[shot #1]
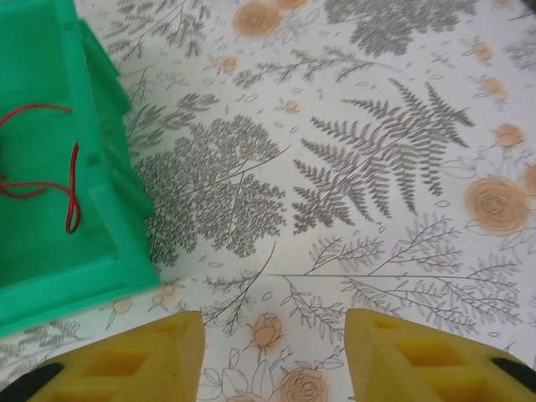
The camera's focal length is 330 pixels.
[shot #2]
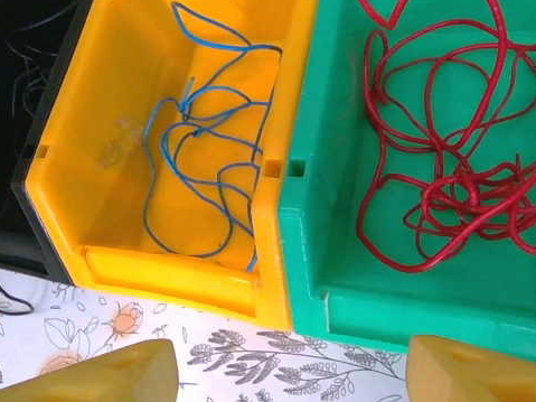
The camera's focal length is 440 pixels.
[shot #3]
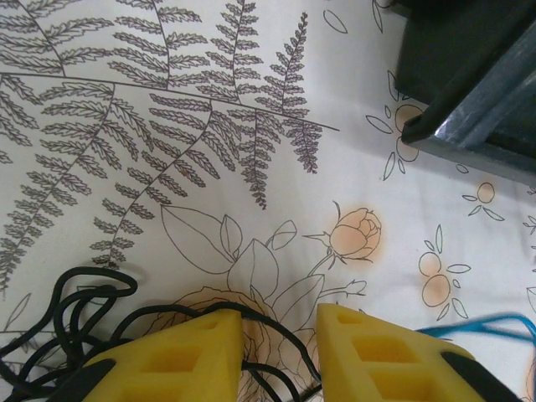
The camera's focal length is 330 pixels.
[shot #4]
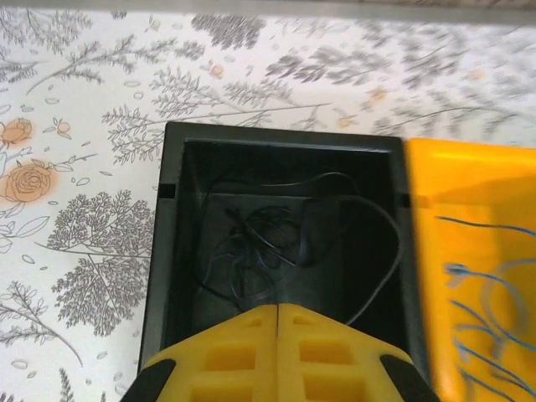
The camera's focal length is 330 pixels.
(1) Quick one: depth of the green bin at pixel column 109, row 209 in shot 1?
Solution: 15 centimetres.
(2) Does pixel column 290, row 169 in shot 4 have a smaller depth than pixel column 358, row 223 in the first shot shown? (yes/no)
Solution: Yes.
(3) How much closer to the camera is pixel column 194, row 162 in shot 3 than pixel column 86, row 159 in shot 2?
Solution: 14 centimetres.
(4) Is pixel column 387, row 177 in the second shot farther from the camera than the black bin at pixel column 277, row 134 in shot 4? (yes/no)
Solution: Yes.
